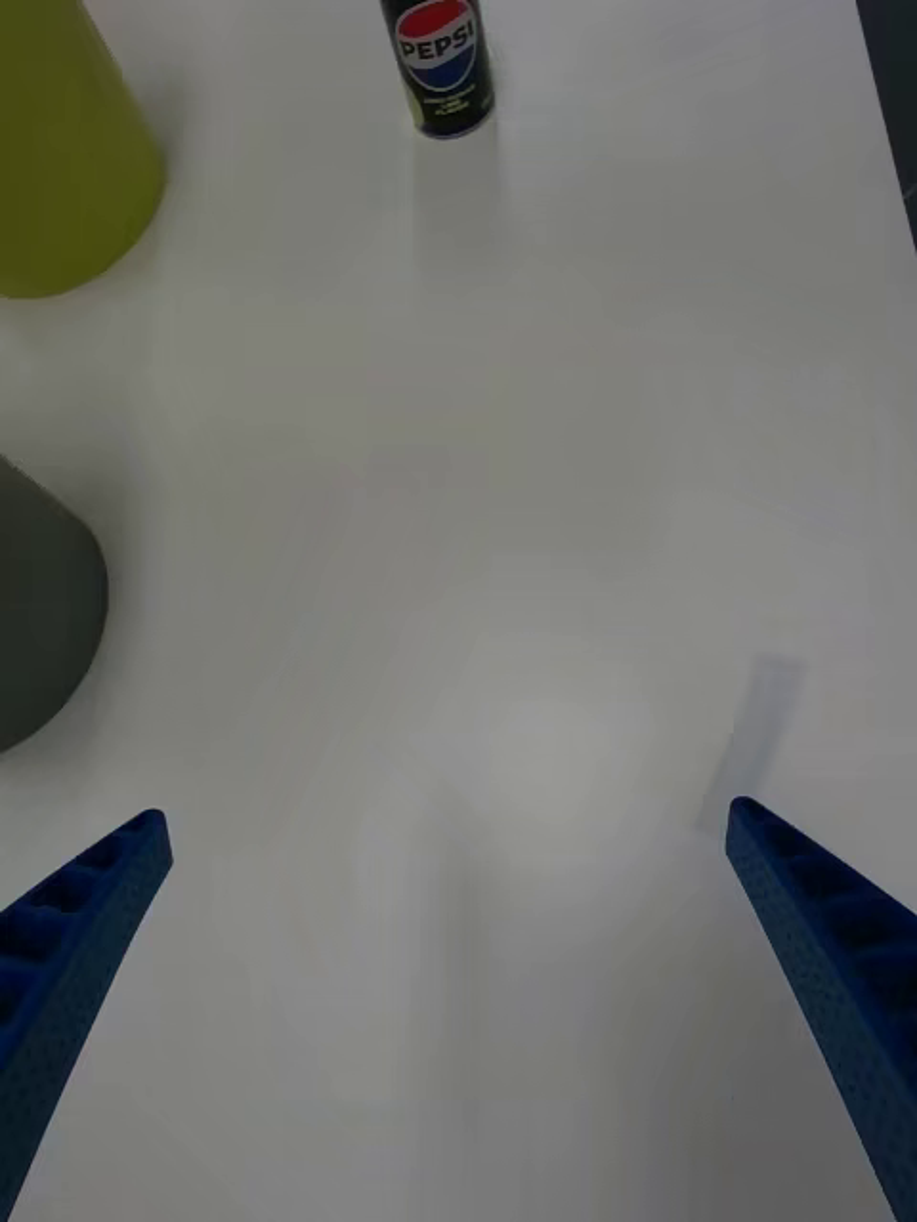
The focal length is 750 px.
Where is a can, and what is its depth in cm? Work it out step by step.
Location: (440, 67)
Edges: (400, 72), (487, 56)
Span in pixels = √((487 - 400)² + (72 - 56)²) = 88 px
Physical span ≈ 5.1 cm
Depth = focal length · physical span / span in pixels = 750 · 5.1 / 88 = 43.5 cm
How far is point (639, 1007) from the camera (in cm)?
30.1
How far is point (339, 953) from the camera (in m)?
0.334
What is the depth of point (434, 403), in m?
0.411
